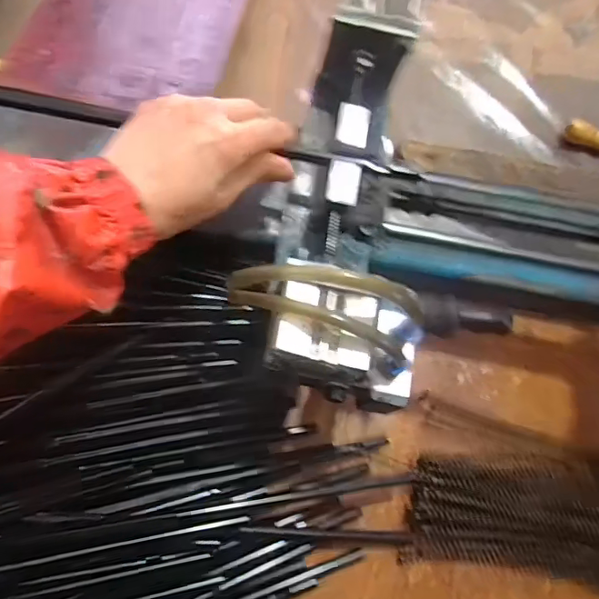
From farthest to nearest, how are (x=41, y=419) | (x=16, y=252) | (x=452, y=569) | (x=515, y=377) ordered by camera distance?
(x=515, y=377)
(x=452, y=569)
(x=41, y=419)
(x=16, y=252)

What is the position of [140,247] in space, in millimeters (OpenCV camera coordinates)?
(-91, -28, 287)

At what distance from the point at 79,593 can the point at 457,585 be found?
0.28 meters

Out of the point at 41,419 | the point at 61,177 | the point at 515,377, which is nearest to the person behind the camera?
the point at 61,177

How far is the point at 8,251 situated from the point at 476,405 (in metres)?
0.38

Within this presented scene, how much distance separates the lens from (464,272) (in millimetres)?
396

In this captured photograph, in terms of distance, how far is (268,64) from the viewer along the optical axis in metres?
0.54

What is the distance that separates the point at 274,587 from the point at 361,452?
4.77 inches

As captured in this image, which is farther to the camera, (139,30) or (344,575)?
(139,30)

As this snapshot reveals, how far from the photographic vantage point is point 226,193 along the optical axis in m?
0.32

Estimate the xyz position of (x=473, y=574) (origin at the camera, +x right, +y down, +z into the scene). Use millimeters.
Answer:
(130, 214, 416)

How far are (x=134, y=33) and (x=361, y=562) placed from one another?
0.47 meters

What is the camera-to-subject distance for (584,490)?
43.7cm

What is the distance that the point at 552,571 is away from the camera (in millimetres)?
425

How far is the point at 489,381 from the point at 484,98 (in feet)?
0.96

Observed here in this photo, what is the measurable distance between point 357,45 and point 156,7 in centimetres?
21.0

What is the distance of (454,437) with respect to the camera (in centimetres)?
44.1

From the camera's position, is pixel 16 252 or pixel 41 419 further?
pixel 41 419

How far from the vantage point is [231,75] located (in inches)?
20.72

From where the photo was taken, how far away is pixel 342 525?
0.41 m

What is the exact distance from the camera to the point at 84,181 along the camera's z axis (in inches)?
10.54

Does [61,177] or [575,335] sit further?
[575,335]

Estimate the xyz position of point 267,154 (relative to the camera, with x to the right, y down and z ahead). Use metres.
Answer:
(-0.023, -0.088, 0.329)
